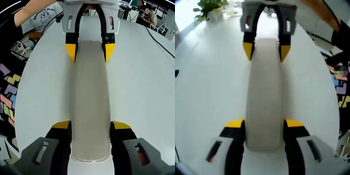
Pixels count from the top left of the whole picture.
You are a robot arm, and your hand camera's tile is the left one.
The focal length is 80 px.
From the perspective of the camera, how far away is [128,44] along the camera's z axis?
19.8cm

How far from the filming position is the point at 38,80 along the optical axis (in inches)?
6.35

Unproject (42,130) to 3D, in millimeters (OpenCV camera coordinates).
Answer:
(-92, 88, 119)

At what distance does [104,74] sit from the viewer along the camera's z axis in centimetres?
12.1

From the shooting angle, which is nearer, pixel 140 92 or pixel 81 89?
pixel 81 89

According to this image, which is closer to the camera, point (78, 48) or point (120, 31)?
point (78, 48)

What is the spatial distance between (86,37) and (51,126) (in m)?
0.26

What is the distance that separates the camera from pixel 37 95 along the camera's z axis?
147mm

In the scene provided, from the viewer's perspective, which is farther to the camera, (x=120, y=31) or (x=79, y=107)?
(x=120, y=31)

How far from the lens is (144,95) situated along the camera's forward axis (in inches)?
5.37

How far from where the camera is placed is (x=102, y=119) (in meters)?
0.10

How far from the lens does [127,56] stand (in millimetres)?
176

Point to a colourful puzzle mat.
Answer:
(5, 91)

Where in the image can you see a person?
(38, 16)

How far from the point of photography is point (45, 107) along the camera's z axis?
5.39 inches

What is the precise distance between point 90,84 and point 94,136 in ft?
0.25

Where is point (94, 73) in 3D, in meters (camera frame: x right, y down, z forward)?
(0.011, -0.023, 0.122)

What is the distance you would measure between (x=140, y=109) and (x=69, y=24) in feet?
0.70

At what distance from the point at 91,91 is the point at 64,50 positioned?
151mm
